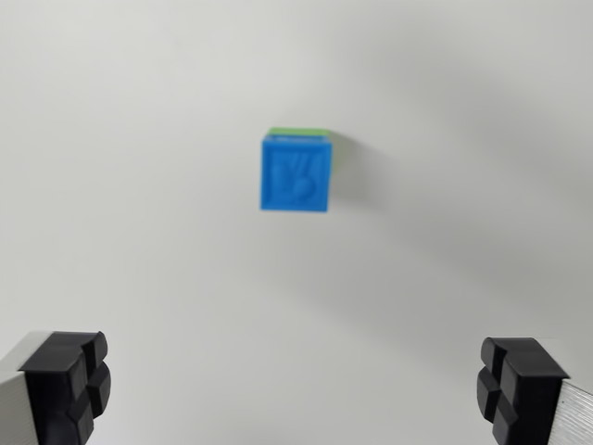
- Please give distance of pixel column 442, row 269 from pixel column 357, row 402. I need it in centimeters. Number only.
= 18.3
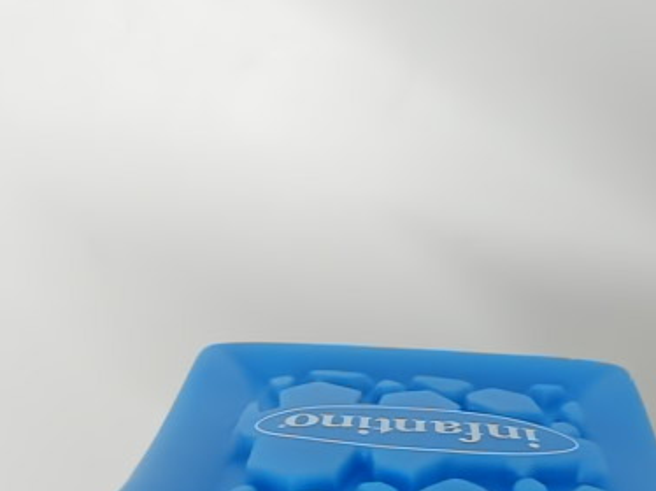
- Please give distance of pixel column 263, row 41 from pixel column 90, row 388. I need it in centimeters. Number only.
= 9.0
